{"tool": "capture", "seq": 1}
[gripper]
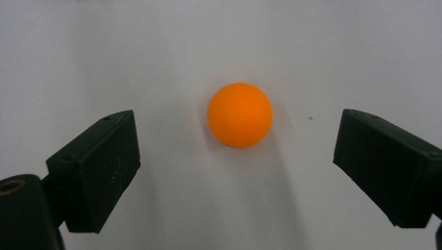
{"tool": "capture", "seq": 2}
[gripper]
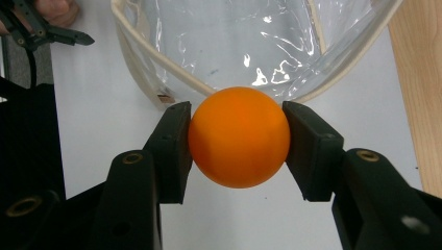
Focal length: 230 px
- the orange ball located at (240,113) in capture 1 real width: 38 mm
